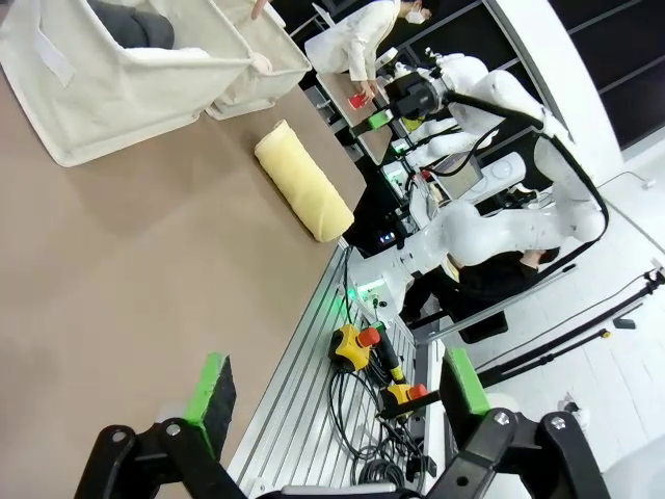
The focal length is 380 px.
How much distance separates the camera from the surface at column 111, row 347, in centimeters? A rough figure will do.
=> 27 cm.
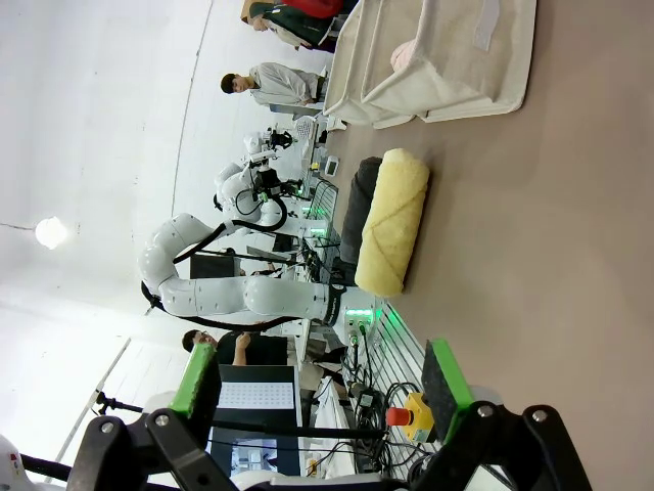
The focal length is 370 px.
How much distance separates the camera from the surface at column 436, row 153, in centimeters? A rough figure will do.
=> 54 cm.
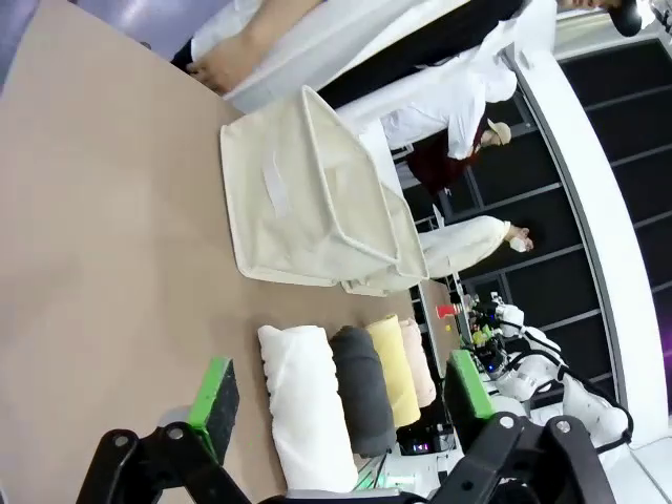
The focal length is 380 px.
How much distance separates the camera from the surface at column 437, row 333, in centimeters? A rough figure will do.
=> 211 cm.
